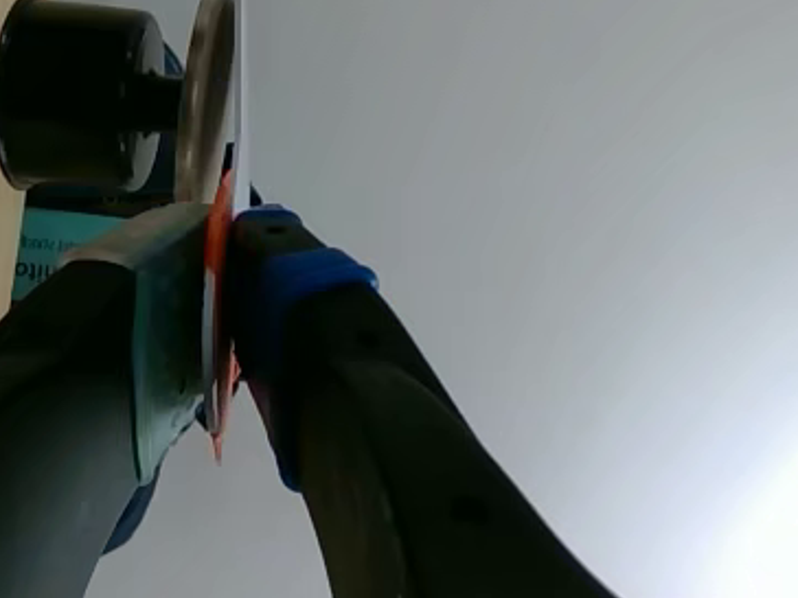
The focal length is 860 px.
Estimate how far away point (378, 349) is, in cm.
9.2
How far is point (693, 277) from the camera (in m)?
1.137
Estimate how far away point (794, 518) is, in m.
1.391
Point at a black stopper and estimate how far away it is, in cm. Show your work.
Location: (84, 99)
Opposite edges: (84, 184), (88, 4)
Span in the image = sqrt((88 - 84)^2 + (184 - 4)^2) = 180 px
Physical span: about 3.5 cm
Depth = focal length * physical span / span in the image = 860 * 3.5 / 180 = 16.7 cm
